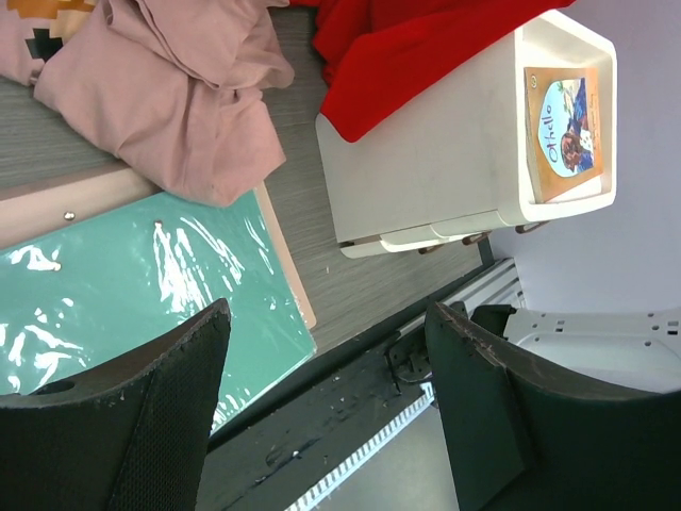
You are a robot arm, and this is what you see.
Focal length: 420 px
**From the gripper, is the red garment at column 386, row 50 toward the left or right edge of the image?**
Right.

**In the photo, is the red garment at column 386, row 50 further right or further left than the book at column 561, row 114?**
Left.

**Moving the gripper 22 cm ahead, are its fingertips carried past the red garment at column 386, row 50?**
No.

